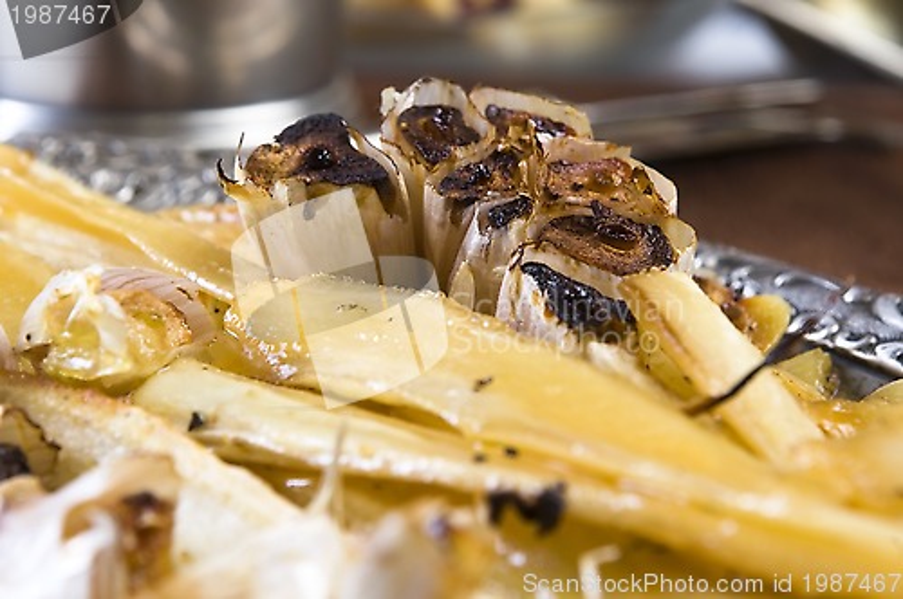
Input: I want to know how far the charred garlic clove at (112, 325) is from the camera. Use inches. Leave out the unit.
Output: 7.6
Input: From the camera, how far is the pale root vegetable slice at (719, 363)? Use inches. Leave out the unit.
Output: 7.2
Input: Could you estimate how far the roasted garlic bulb at (493, 202) is from the camera? Use inches. Leave out the unit.
Output: 8.2
Input: Taking depth into account, what's the distance between the sliced parsnip strip at (493, 381) and the surface at (345, 428)? Use inches. Leave out the unit.
Output: 0.7
Input: Find the distance between the sliced parsnip strip at (493, 381) and the camera. Use inches. Leave out the unit.
Output: 7.2
Input: Guess how far the surface at (457, 410) is from the lens. Use inches. Leave out the unit.
Output: 7.1
Input: At what distance from the camera does the surface at (311, 444) appear? Use inches. Leave out the unit.
Output: 7.1
